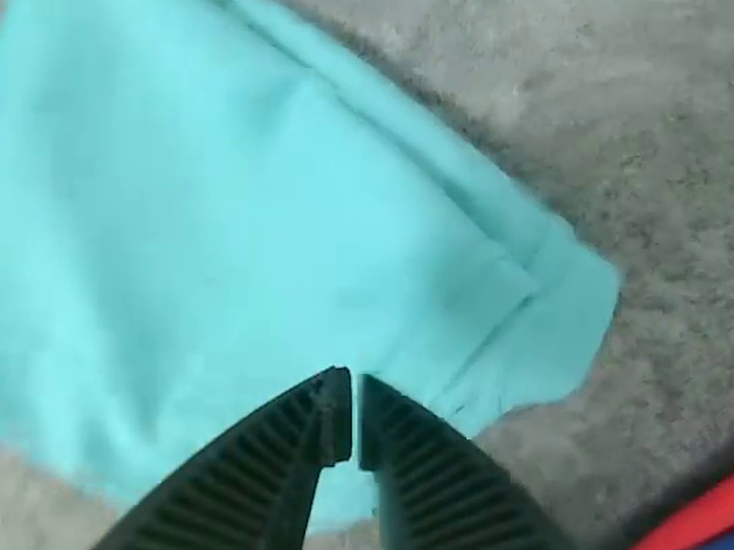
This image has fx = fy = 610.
What distance is the point at (133, 264) from the camera at?
7.3 inches

Could you tell me how far apart the point at (133, 264) and the point at (167, 490) really are?
4.2 inches

Is the point at (377, 41) out past 15 inches from the camera? (Y/N)
N

Find the distance between the point at (283, 231) and the point at (197, 89).
1.7 inches

